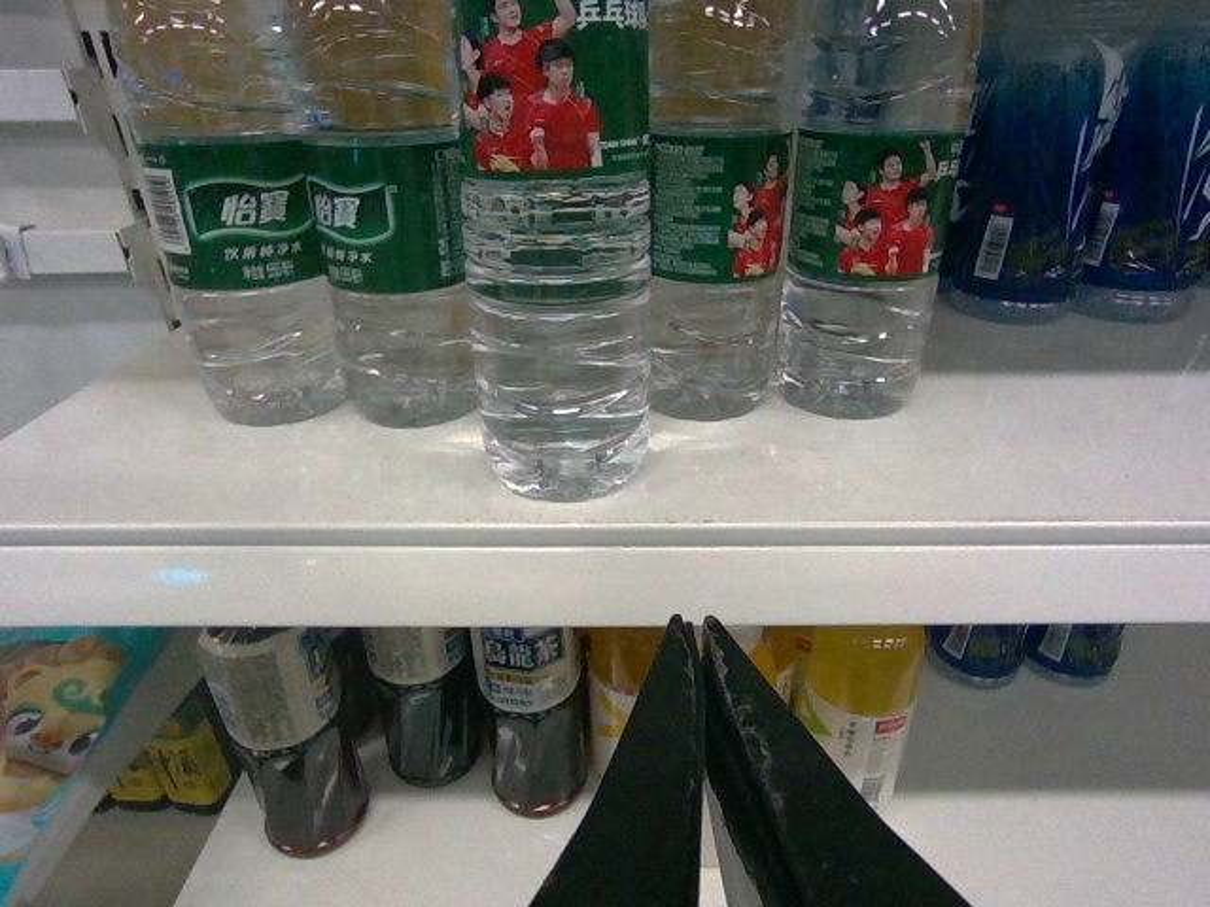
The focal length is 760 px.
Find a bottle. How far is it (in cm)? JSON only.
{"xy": [556, 231], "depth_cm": 22.5}
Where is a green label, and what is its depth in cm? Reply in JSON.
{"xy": [715, 188], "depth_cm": 28.2}
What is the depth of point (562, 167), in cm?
21.4
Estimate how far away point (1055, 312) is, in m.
0.447
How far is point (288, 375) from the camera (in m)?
0.327
